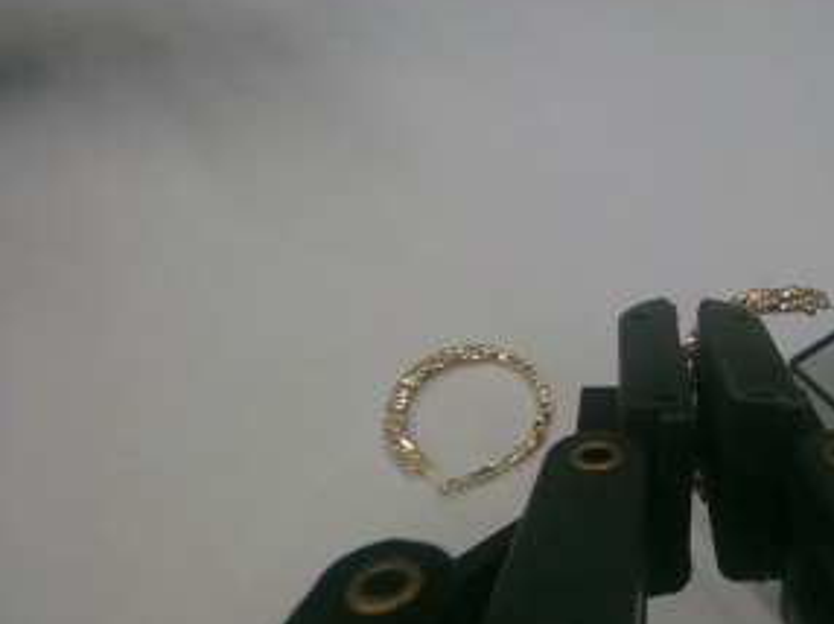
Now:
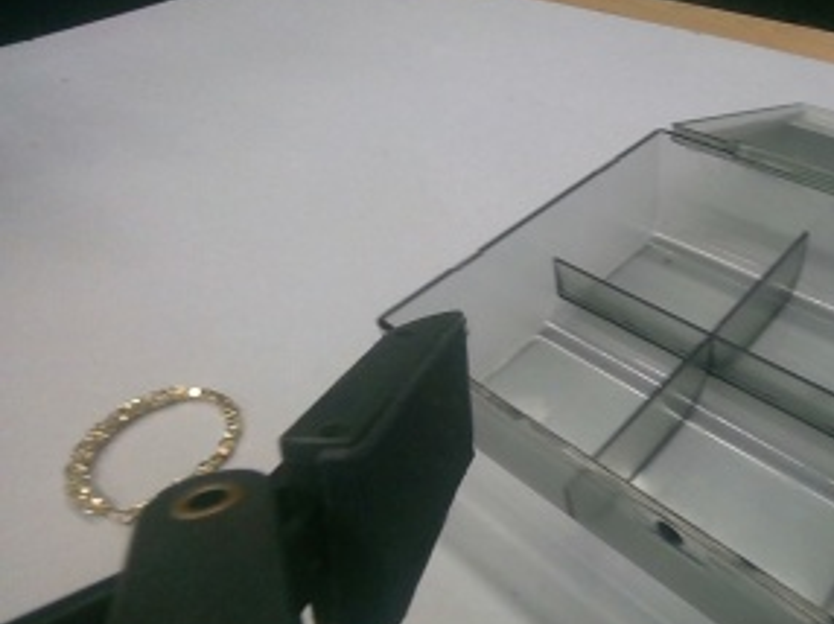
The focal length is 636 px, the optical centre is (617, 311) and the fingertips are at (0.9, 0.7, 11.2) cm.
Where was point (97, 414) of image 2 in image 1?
[407, 354]
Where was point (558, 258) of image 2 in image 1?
out of view
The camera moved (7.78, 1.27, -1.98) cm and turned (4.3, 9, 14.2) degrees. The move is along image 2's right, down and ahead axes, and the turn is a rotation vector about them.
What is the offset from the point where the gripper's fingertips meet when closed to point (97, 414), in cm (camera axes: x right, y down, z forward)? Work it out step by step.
In image 1: (407, 354)
Lens distortion: small
With the camera's turn undone = (407, 354) rotated by (-4.3, -9, -14.2) degrees = (312, 474)
Parallax in x = 312 − 97 = 215 px
Pixels from centre = 312 − 617 = -305 px
Depth = (focal length × move right − pixels from centre × move ahead) / parallax = (636 × 7.78 − (-305) × (-1.98)) / 215 = (4948.08 − 603.9) / 215 = 4344.18 / 215 = 20.2 cm
Right of the camera ≈ -16.7 cm
Down from the camera ≈ 3.3 cm
Offset = (right, down, depth) − fingertips = (-16.7, 3.3, 20.2) − (0.9, 0.7, 11.2) = (-17.6, 2.6, 9.0) cm
Would the fingertips close on that exact spot? no
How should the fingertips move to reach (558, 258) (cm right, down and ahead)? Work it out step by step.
In image 1: out of view, so can't triangulate
Estimated depth ≈ 20.8 cm
Right of the camera = (x − centre x) × depth / focal length = (558 − 617) × 20.8 / 636 = -1.9 cm
Down from the camera = (y − centre y) × depth / focal length = (258 − 311) × 20.8 / 636 = -1.7 cm
Offset = (right, down, depth) − fingertips = (-1.9, -1.7, 20.8) − (0.9, 0.7, 11.2) = (-2.8, -2.4, 9.6) cm
Would the fingertips close on that exact spot? no
